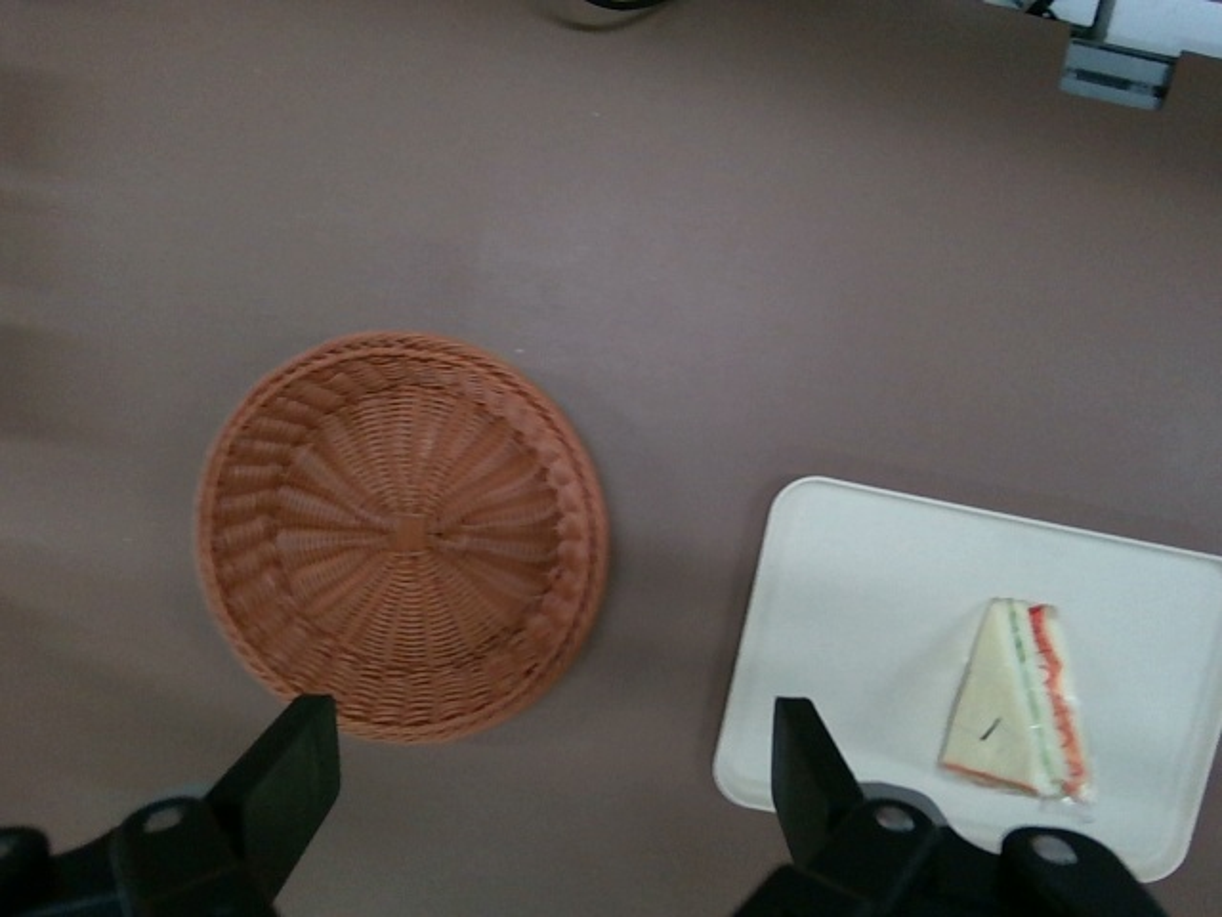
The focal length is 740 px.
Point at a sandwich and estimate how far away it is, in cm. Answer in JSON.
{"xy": [1024, 703], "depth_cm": 56.9}
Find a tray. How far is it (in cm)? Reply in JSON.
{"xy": [860, 610], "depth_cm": 56.9}
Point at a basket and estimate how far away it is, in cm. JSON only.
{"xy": [403, 535], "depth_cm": 55.7}
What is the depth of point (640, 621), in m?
0.57
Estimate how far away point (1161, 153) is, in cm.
54.0
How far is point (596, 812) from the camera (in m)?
0.59
